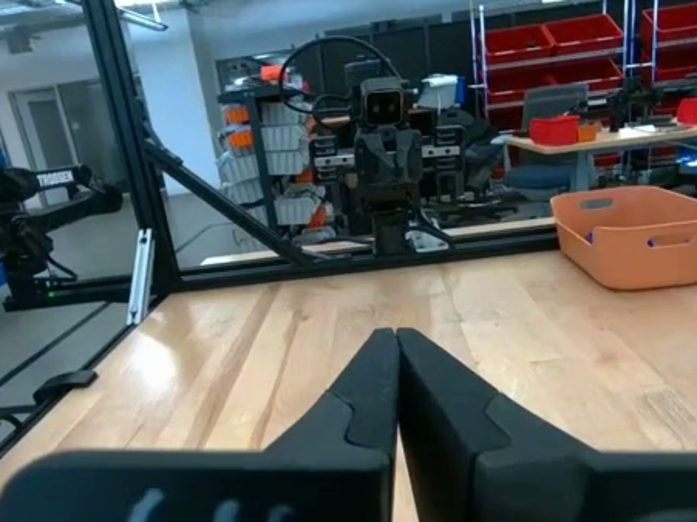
Tell me whether the spot at [495, 215] is closer to the camera than the spot at [158, 20].
Answer: Yes
farther from camera: the spot at [345, 128] or the spot at [696, 351]?
Answer: The spot at [345, 128]
Which is nearest the camera out of the spot at [169, 445] and the spot at [401, 308]?
Answer: The spot at [169, 445]
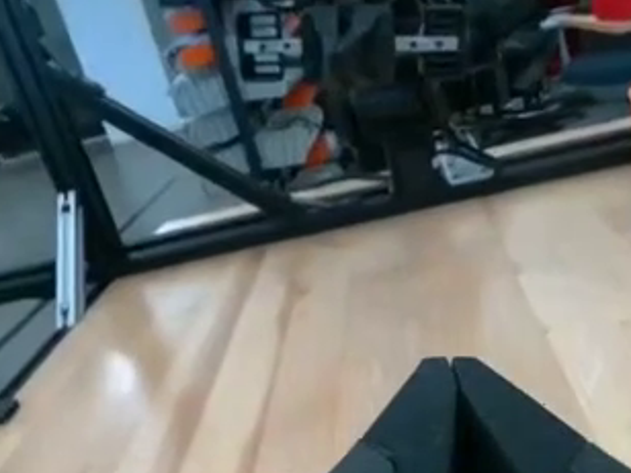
Tell me whether the spot at [367, 449] is closer to the camera than the spot at [548, 351].
Answer: Yes
farther from camera: the spot at [80, 416] or the spot at [392, 388]?
Answer: The spot at [80, 416]
Which is nearest the camera out of the spot at [27, 449] and the spot at [490, 431]?
Answer: The spot at [490, 431]
